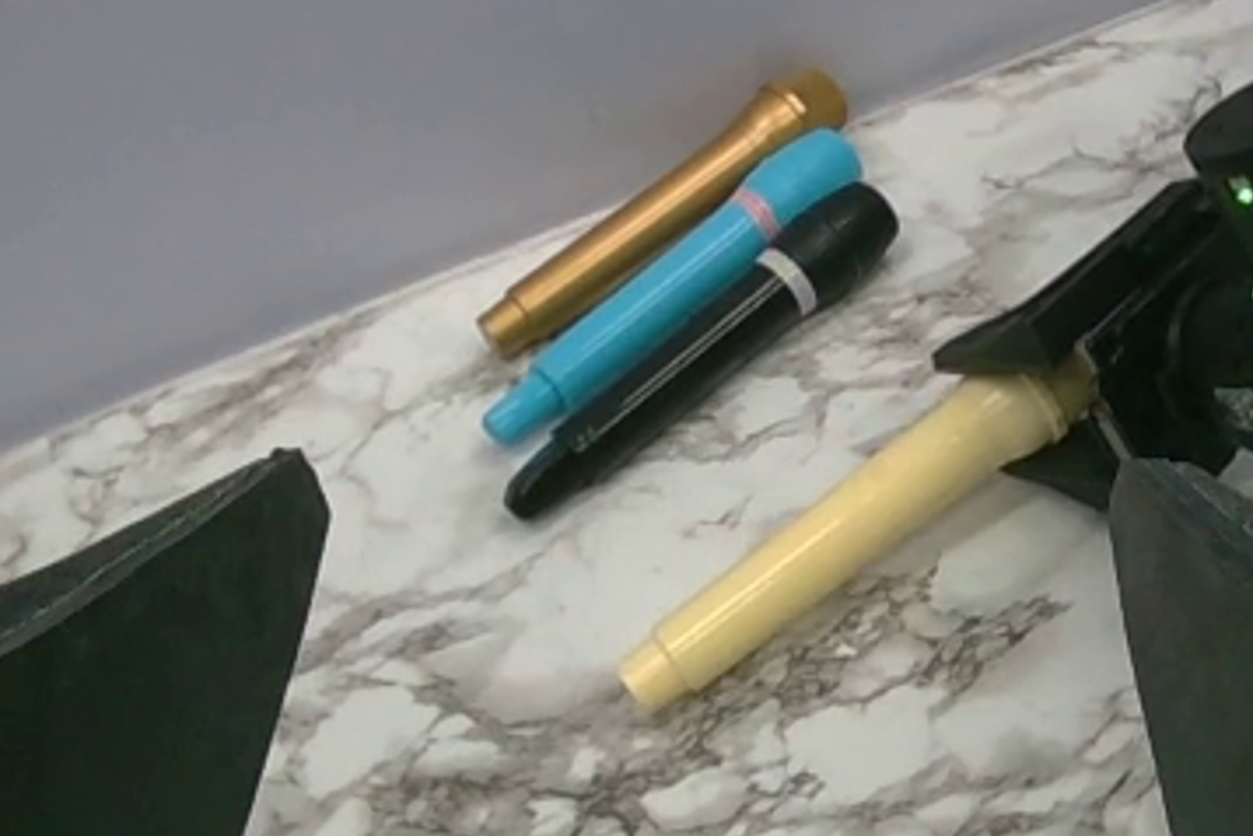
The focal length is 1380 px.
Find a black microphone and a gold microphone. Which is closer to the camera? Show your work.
Black microphone: pixel (831, 243), depth ≈ 66.5 cm
Gold microphone: pixel (799, 103), depth ≈ 73.3 cm
Depths: 66.5 < 73.3
Closer to the camera: black microphone
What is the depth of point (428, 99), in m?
0.68
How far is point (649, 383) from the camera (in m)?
0.63
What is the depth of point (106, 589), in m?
0.10
